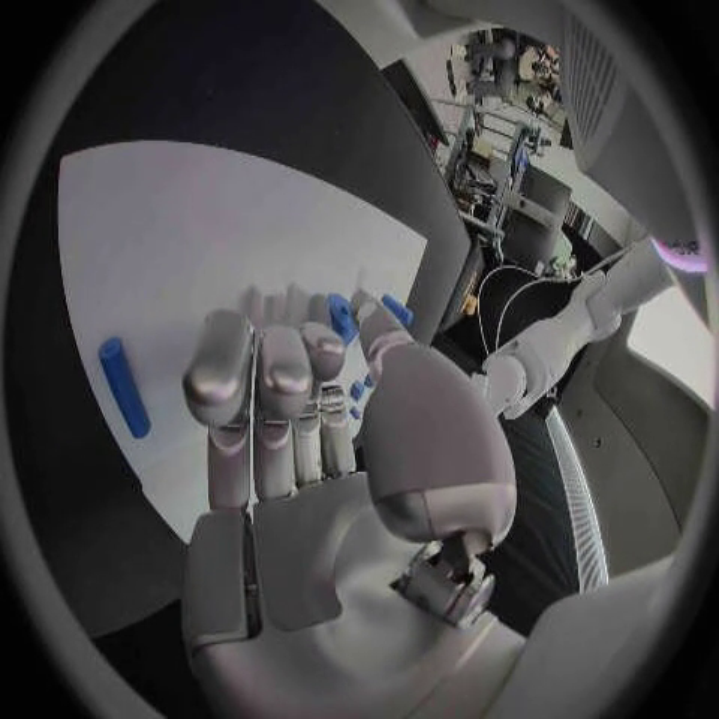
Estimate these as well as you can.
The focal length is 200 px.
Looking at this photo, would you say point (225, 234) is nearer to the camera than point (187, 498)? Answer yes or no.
Yes.
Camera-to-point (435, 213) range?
27.4 centimeters.
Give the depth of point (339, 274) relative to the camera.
17.9 centimeters.
